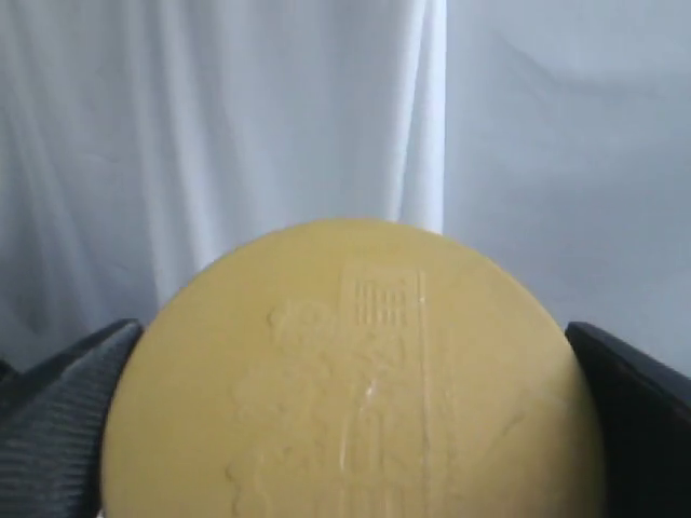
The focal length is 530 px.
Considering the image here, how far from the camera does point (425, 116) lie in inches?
24.63

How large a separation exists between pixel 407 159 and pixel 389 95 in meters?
0.080

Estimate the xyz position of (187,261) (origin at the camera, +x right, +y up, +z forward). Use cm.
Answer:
(-29.3, -4.7, 99.4)

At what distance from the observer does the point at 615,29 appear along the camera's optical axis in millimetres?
524

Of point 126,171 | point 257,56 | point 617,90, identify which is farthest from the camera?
point 126,171

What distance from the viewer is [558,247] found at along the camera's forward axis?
630 millimetres

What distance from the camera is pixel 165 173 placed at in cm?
93.4

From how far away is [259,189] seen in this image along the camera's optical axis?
0.807m

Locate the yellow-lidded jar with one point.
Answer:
[356,378]

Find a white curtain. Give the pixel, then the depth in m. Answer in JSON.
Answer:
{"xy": [271, 120], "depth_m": 0.742}

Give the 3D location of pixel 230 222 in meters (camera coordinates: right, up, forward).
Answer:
(-0.187, 0.023, 0.876)

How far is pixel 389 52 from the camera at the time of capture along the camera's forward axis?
0.605 m

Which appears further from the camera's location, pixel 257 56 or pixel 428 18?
pixel 257 56

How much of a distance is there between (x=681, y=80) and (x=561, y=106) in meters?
0.109

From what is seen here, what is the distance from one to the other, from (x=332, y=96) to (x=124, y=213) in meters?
0.649

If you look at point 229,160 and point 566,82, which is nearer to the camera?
point 566,82

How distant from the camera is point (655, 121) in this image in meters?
0.529

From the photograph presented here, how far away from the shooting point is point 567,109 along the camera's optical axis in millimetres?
572

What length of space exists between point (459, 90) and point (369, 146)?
0.125 meters
